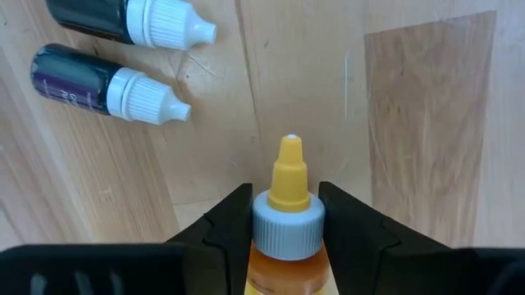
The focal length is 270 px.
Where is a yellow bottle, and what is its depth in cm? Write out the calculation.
Location: (289, 267)
Endpoints: (253, 215), (323, 215)
Span in pixels = 323 - 253 = 70 px
Real span ≈ 2.3 cm
Depth = focal length × real span / span in pixels = 270 × 2.3 / 70 = 8.9 cm
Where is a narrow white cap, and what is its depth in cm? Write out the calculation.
Location: (166, 25)
Endpoints: (127, 24), (215, 24)
Span in pixels = 215 - 127 = 88 px
Real span ≈ 2.6 cm
Depth = focal length × real span / span in pixels = 270 × 2.6 / 88 = 8.0 cm
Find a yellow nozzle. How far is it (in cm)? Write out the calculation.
Location: (289, 197)
Endpoints: (289, 135), (289, 211)
Span in pixels = 211 - 135 = 76 px
Real span ≈ 2.5 cm
Depth = focal length × real span / span in pixels = 270 × 2.5 / 76 = 8.9 cm
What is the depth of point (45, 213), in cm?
12.0
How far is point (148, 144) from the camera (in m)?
0.11
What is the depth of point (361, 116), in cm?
10.5
